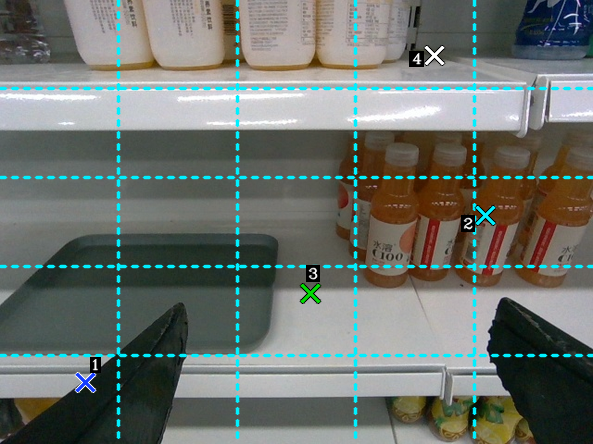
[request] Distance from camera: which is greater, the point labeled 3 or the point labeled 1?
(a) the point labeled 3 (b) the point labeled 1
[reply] (a) the point labeled 3
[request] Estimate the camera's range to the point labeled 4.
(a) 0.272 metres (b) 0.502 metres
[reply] (b) 0.502 metres
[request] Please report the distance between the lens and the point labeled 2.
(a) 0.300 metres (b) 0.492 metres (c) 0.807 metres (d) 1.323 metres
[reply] (b) 0.492 metres
